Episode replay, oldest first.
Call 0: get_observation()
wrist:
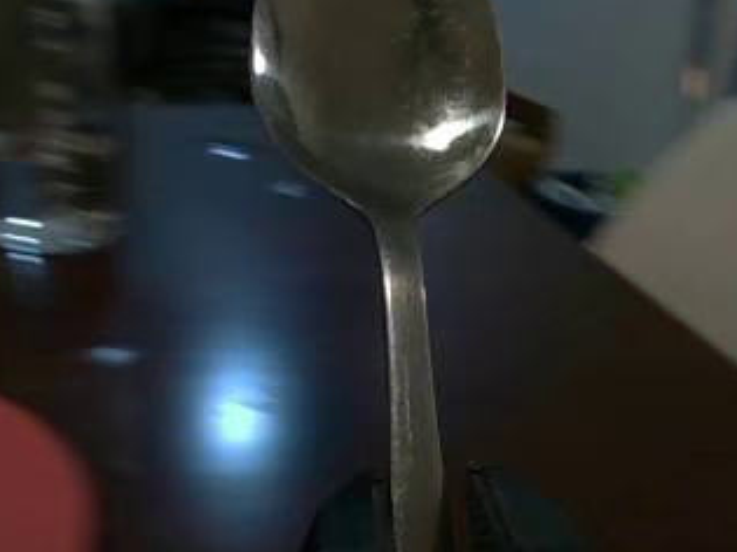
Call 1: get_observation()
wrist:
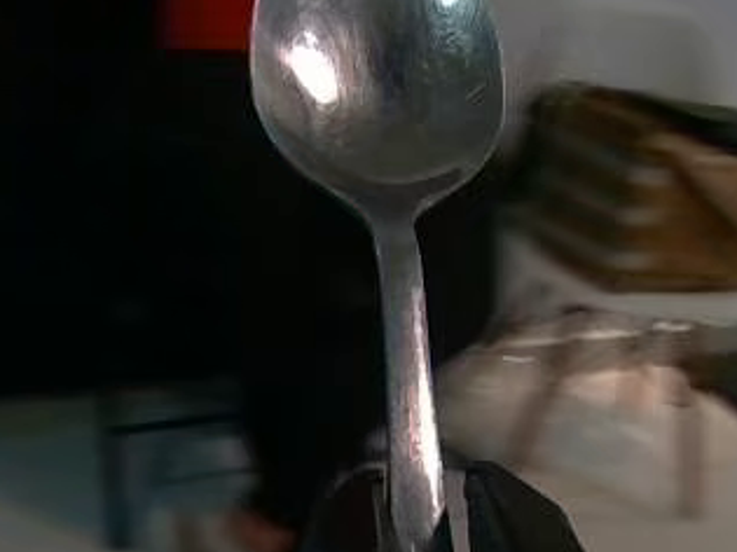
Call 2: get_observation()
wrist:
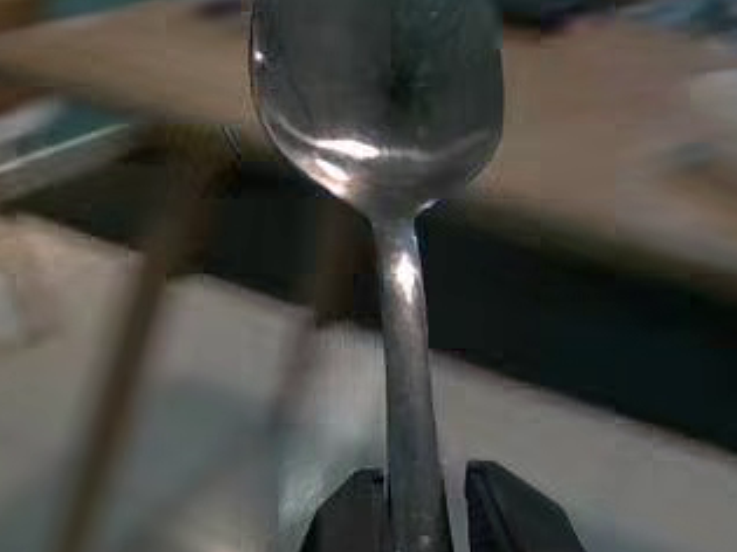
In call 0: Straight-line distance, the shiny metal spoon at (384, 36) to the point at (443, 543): 8cm.
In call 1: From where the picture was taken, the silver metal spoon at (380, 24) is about 14cm away.
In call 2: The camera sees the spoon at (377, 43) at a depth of 14cm.
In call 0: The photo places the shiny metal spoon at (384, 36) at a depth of 15cm.
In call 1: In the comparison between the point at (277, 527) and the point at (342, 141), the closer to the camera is the point at (342, 141).
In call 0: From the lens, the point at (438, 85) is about 15cm away.
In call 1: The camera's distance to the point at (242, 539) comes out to 105cm.
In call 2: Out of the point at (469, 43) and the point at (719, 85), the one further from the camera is the point at (719, 85).
